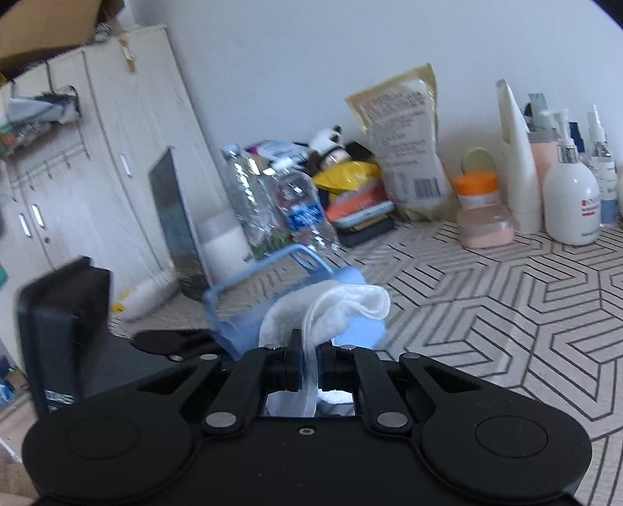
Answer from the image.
### Checking: how far is the point at (395, 399) from the point at (468, 306)?
(A) 19.8cm (B) 11.7cm
(A)

### What's the distance from my viewpoint to the point at (347, 176)?
(A) 32.4cm (B) 45.9cm
(B)

### Please report the distance between the lens and the point at (468, 306).
(A) 22.3cm (B) 75.6cm (C) 41.0cm (D) 139.4cm
(A)

### From the viewpoint of this shot, is the point at (381, 188) under 80cm away?
(A) No (B) Yes
(B)

